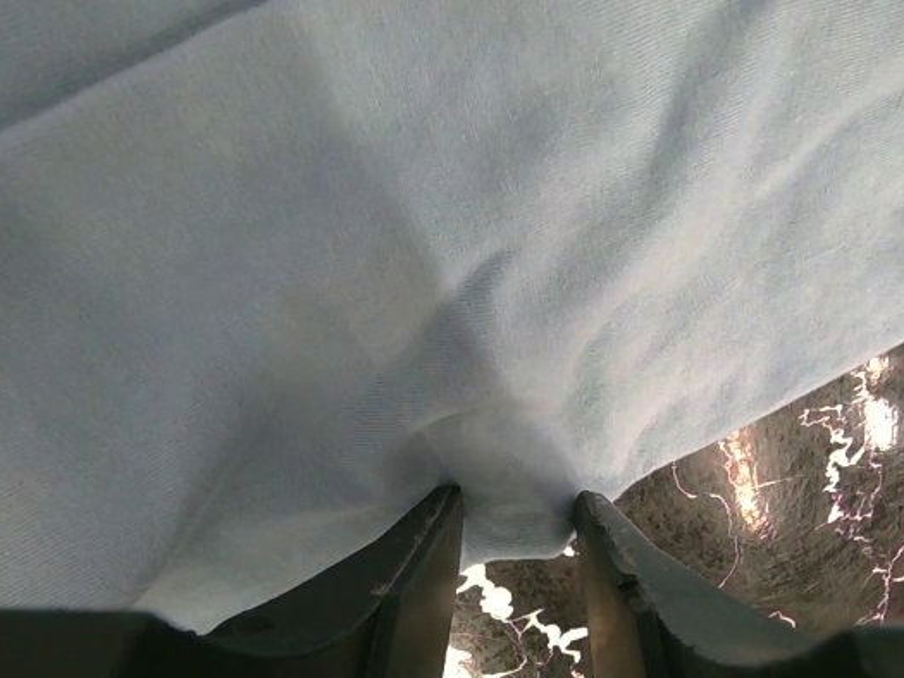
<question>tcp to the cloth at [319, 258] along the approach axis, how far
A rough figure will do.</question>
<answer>1 cm.</answer>
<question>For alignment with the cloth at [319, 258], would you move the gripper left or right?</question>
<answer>Left.</answer>
